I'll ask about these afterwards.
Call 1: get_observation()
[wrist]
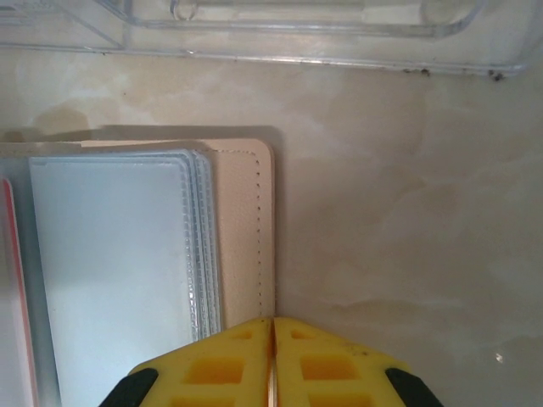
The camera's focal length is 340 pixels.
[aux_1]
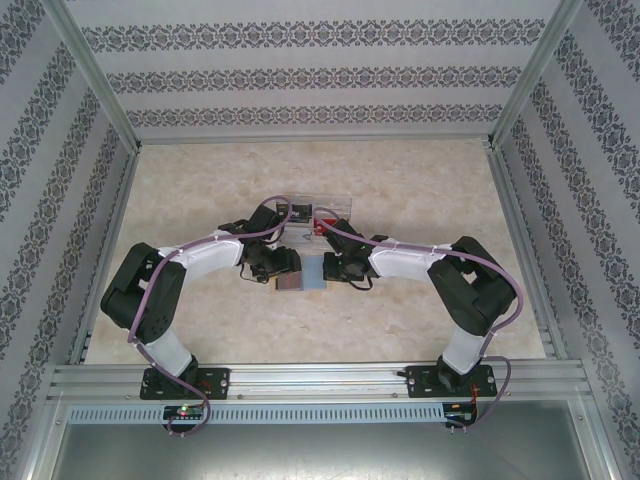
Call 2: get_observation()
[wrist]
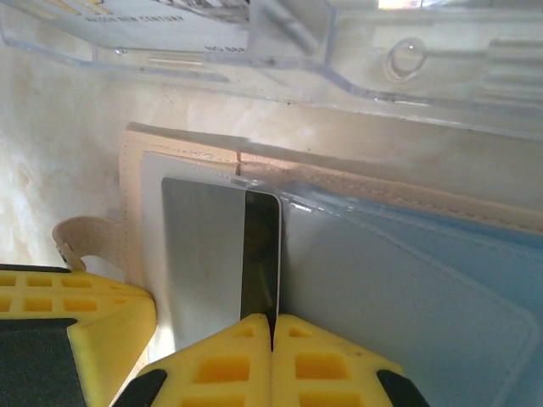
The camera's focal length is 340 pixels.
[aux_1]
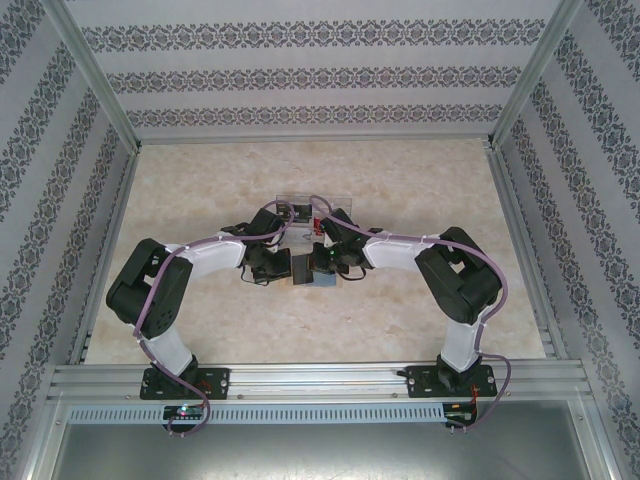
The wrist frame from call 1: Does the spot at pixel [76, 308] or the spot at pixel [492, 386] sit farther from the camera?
spot at pixel [76, 308]
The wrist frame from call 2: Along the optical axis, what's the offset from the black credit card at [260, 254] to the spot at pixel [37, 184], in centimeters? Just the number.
8.4
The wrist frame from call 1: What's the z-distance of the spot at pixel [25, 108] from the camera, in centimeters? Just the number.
11.2
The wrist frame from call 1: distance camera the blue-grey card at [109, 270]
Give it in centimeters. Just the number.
10.0
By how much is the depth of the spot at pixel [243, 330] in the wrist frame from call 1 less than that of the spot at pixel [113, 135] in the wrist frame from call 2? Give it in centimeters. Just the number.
5.3
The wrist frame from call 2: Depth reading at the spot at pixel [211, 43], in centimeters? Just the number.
8.4
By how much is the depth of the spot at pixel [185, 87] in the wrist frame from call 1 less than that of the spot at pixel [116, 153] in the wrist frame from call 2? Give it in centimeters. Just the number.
4.4
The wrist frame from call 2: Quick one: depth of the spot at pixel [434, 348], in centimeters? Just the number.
7.7
